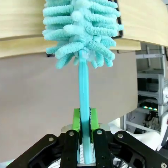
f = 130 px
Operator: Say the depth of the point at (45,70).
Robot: 0.493 metres.
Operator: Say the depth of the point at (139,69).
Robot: 2.355 metres.
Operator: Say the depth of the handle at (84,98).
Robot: 0.125 metres.
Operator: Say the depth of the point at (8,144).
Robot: 0.418 metres.
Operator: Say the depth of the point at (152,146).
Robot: 0.610 metres.
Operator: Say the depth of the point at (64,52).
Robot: 0.103 metres.
